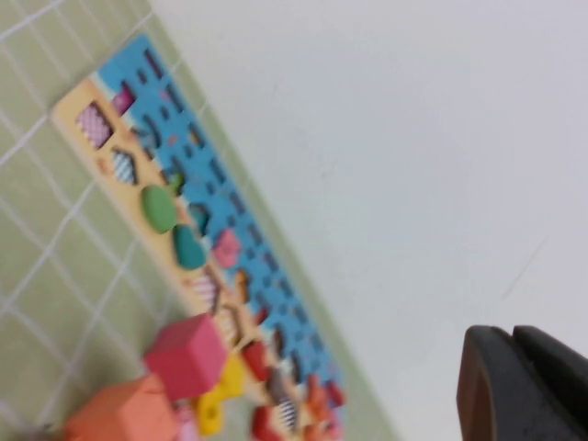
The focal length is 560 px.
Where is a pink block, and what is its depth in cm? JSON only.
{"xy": [186, 356], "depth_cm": 34.4}
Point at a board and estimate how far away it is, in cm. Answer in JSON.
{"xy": [127, 121], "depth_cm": 42.1}
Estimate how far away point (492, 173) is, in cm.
63.8
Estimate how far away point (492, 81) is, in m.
0.59
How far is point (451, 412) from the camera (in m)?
0.84
